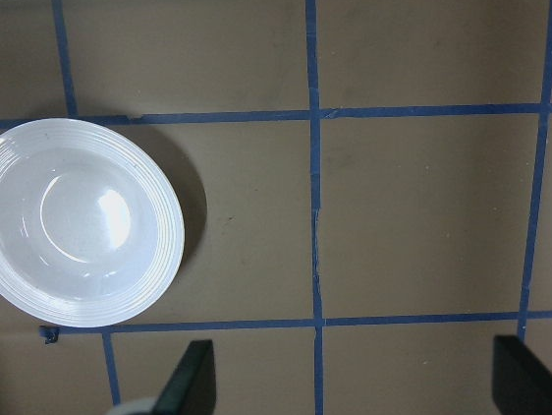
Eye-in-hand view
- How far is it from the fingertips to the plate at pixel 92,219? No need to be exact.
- 16 in
